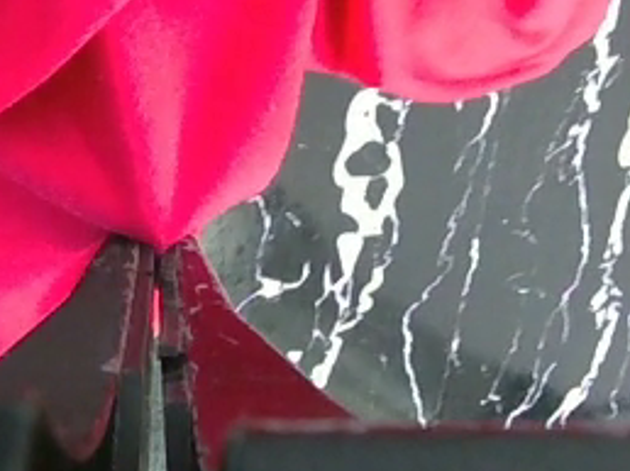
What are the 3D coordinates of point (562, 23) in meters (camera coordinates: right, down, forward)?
(0.057, -0.049, 0.226)

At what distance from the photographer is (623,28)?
1.034 feet

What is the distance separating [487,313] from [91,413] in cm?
25.4

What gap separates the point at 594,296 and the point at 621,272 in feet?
0.052

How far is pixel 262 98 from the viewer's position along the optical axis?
6.32 inches

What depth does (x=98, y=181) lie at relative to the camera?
0.469ft

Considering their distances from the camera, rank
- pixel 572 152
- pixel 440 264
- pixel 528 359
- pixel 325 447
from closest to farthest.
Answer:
pixel 325 447 → pixel 440 264 → pixel 572 152 → pixel 528 359

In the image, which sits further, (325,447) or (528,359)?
(528,359)

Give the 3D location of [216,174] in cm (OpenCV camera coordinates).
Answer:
(-1.6, -1.0, 15.1)

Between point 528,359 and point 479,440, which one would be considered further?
point 528,359

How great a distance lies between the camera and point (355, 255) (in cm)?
27.1

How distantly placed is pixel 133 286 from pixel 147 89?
3.8 centimetres

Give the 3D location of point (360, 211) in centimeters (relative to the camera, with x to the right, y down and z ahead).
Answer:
(1.2, -0.7, 26.6)

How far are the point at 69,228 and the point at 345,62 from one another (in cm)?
7.9

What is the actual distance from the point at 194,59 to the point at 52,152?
2.7 cm

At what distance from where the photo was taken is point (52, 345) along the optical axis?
0.314ft

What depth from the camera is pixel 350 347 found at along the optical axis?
28.3cm

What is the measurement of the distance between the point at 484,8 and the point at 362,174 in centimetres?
6.4

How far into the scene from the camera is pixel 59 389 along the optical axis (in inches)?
3.33

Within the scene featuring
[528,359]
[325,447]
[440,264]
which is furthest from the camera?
[528,359]

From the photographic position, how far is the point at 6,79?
132 mm

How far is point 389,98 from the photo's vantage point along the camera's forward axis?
0.844 ft
